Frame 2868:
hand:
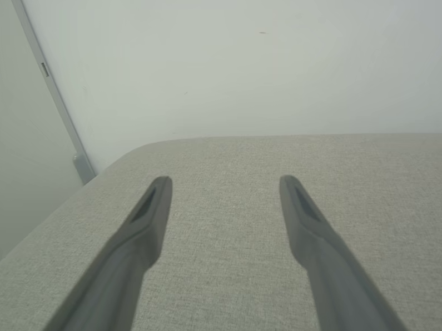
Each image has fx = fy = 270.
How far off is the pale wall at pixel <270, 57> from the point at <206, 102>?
roughly 198 mm

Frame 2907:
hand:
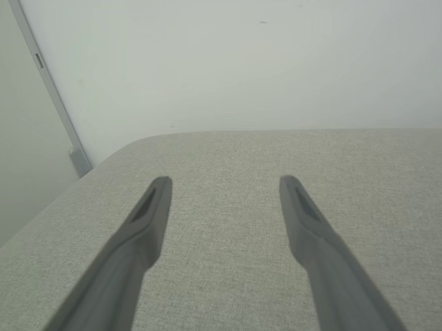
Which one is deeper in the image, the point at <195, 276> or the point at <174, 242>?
the point at <174, 242>

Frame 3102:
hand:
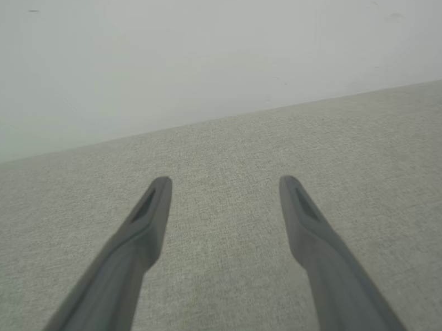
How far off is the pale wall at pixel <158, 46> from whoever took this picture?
roughly 483 mm

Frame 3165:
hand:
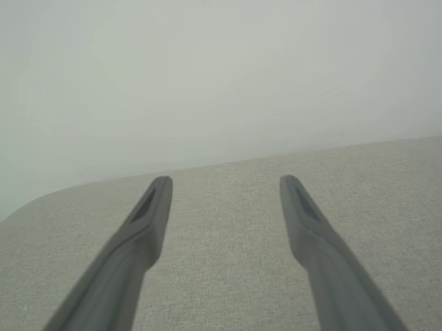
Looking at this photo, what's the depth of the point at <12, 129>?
roughly 661 mm

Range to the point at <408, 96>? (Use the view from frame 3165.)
roughly 563 mm

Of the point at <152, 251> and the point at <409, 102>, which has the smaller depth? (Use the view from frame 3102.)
the point at <152, 251>

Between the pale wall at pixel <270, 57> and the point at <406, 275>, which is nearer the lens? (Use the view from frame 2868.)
the point at <406, 275>

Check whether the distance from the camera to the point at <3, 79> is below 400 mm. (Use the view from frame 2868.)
no

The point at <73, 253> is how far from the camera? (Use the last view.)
roughly 318 mm

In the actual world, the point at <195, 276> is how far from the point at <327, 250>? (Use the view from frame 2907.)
roughly 185 mm

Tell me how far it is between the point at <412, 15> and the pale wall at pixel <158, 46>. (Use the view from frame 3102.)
roughly 508 mm

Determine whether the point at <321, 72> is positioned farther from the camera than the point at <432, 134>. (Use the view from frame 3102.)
yes

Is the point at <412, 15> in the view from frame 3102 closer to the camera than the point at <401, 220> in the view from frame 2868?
no

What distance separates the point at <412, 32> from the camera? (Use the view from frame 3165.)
roughly 504 mm

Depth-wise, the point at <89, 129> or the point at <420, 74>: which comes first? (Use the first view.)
the point at <420, 74>

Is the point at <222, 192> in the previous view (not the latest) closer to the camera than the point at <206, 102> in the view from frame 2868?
yes

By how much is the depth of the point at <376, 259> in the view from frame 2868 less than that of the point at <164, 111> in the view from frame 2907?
527 mm

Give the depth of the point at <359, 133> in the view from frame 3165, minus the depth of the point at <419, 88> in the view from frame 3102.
237 mm

